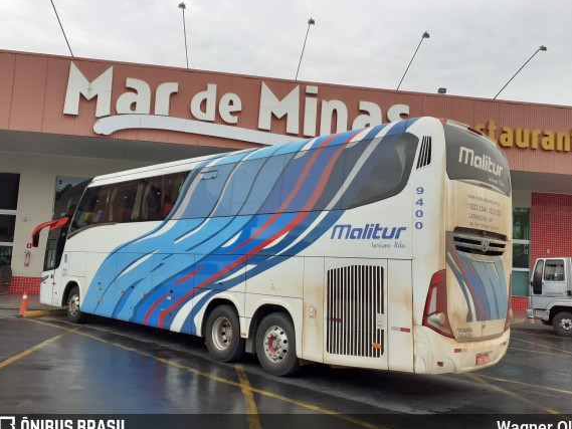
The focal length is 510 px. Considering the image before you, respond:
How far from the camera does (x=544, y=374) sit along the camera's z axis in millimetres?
9463

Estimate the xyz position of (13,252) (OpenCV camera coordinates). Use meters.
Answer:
(-10.48, 1.47, 19.98)

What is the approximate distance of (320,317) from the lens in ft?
24.8

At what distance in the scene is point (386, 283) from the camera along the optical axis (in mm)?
6844

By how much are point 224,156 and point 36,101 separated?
933 cm

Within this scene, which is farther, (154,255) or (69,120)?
(69,120)

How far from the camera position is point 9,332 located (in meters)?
11.8

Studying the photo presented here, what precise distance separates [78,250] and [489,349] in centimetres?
1066

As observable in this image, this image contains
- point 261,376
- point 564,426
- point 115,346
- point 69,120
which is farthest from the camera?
point 69,120

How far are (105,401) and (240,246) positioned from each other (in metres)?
3.48

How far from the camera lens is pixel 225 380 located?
310 inches

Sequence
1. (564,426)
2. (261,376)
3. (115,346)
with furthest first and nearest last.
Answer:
(115,346) → (261,376) → (564,426)

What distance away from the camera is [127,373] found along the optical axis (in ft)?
26.5

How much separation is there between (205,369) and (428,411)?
3765 mm

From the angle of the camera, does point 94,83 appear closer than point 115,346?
No

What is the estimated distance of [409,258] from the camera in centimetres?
664

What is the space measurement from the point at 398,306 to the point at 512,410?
210 cm

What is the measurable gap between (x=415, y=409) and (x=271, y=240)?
3.39 m

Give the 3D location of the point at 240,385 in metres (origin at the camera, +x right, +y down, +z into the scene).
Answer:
(-0.66, 2.50, 7.57)

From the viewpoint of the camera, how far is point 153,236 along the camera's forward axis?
11.0 meters

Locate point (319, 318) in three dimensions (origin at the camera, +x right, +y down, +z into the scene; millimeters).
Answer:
(491, 1543, 7582)

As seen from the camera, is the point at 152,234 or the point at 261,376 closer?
the point at 261,376

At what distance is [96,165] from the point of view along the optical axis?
67.5ft
